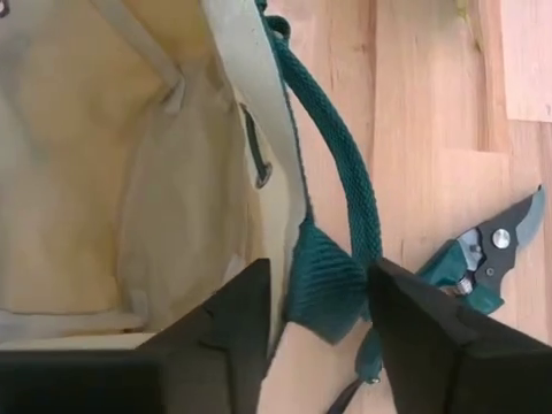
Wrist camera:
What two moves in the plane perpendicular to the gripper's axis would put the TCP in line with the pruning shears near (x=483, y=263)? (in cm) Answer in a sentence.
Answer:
It's 10.9 centimetres to the right and 5.5 centimetres down in the gripper's frame.
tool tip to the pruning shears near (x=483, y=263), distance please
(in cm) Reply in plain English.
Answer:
Distance from the fingertips to the pruning shears near (x=483, y=263): 16.2 centimetres.
